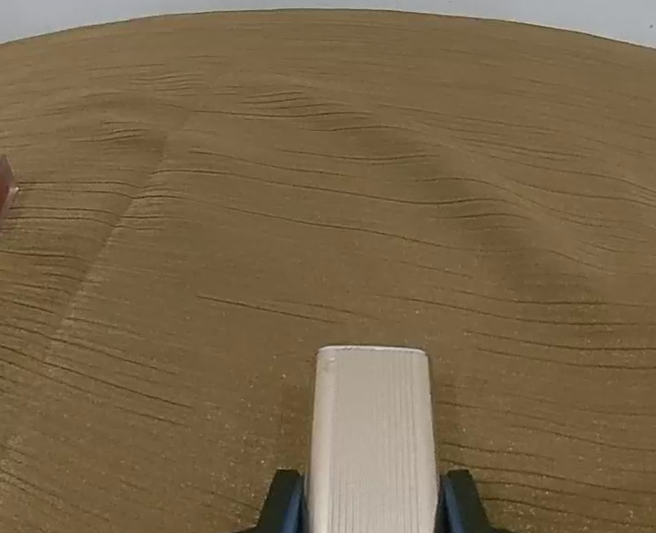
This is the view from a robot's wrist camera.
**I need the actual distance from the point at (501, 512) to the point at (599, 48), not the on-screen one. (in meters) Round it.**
0.32 m

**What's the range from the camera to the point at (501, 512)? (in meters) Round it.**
0.12 m, roughly.

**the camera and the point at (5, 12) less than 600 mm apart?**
Yes.

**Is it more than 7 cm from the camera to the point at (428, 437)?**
Yes.

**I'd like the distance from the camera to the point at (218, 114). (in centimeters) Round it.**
Around 27 cm.

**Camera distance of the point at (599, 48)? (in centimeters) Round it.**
It's about 32 cm away.

